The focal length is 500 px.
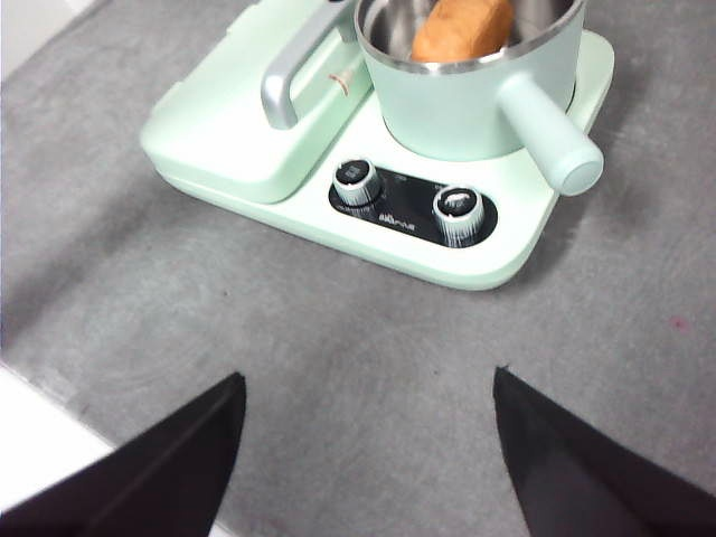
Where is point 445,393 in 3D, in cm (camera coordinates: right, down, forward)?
(5.4, 8.7, 34.6)

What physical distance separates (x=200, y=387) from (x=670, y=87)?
0.466m

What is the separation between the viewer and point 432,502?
0.312m

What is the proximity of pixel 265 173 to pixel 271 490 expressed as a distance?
22.6 cm

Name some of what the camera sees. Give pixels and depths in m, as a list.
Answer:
- steamer [470,91]: 0.319 m
- orange-brown potato [464,27]: 0.334 m

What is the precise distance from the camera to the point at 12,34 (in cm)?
76.4

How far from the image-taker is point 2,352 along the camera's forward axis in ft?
1.531

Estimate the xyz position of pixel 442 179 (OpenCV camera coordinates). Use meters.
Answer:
(0.056, -0.065, 0.373)

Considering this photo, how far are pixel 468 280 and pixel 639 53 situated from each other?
30.6 centimetres

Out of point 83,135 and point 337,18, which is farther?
point 83,135

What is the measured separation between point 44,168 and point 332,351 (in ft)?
1.525

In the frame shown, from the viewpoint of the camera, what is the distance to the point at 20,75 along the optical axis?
75.6cm

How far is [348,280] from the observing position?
41.4 cm

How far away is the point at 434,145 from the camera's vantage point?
0.371m

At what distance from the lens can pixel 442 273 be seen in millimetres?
339

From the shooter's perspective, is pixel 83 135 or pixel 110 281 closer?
pixel 110 281

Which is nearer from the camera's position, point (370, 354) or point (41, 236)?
point (370, 354)

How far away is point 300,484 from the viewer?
337mm
